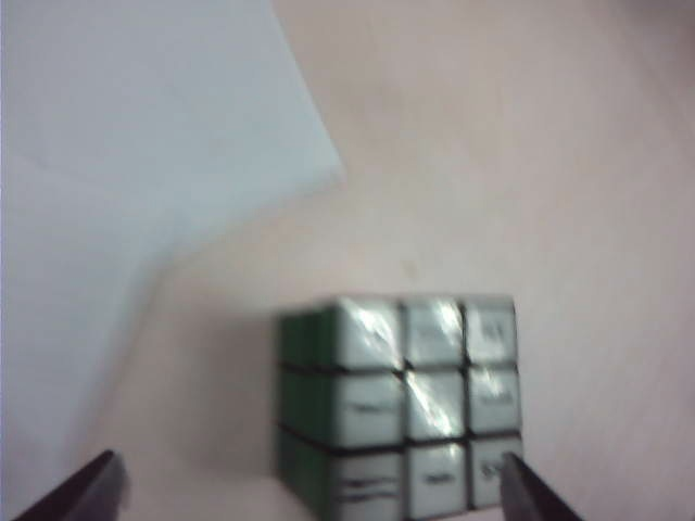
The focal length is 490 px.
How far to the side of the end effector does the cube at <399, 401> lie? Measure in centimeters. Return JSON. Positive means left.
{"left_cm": -2.0}
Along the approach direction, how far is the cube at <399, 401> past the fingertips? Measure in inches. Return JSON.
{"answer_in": 1.1}
